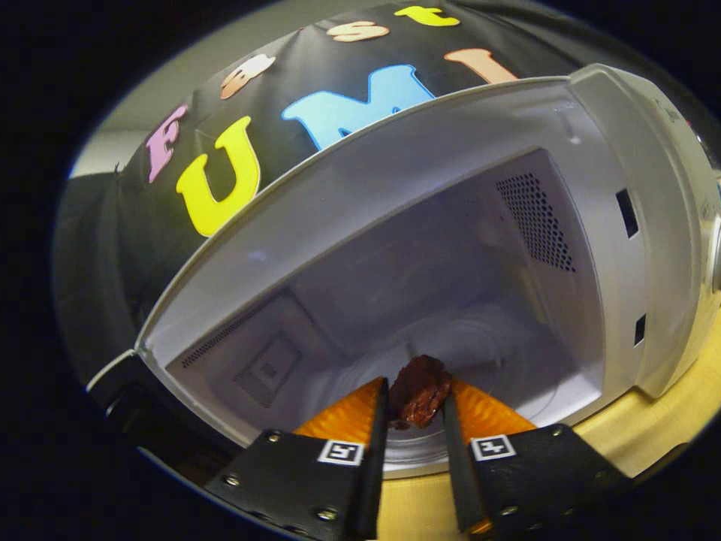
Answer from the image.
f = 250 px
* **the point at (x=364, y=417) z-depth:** 8.9 cm
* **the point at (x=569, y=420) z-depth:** 7.9 cm
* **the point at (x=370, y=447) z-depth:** 6.6 cm
